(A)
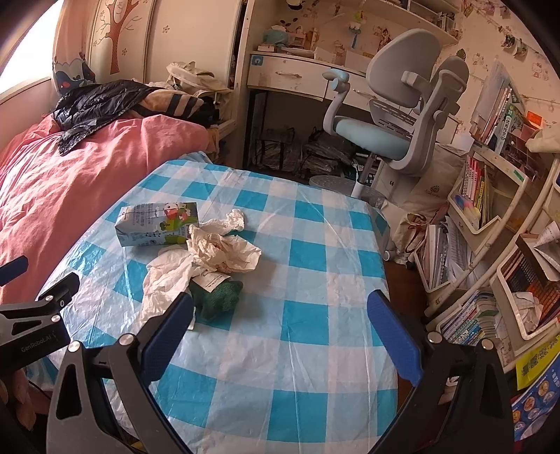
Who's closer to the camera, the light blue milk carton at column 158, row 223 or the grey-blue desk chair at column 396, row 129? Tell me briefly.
The light blue milk carton, by the look of it.
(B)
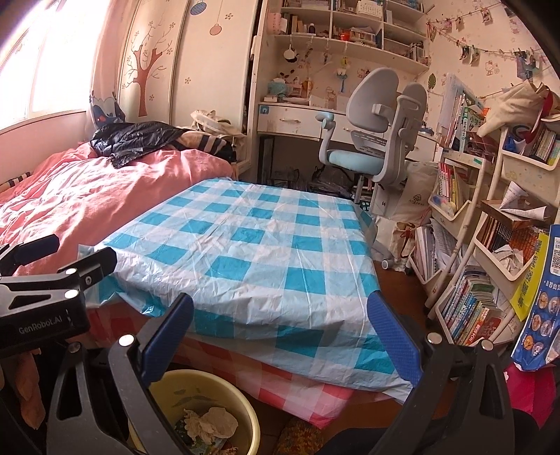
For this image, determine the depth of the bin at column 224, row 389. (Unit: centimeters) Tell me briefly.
Around 29.1 cm.
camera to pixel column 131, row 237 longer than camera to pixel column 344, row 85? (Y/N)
N
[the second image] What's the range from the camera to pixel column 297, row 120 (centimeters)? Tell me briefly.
120.2 cm, roughly.
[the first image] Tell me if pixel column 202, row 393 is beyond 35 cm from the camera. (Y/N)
N
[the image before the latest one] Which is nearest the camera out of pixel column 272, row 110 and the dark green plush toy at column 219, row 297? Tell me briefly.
Looks like the dark green plush toy at column 219, row 297.
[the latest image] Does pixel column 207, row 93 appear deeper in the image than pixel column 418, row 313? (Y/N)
Y
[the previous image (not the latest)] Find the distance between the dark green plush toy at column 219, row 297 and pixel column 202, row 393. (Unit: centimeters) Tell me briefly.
It comes to 10.4 cm.
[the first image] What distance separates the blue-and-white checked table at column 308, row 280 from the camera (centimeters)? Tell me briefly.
It's 28.1 cm away.
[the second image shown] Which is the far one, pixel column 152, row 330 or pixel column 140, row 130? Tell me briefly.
I think pixel column 140, row 130.
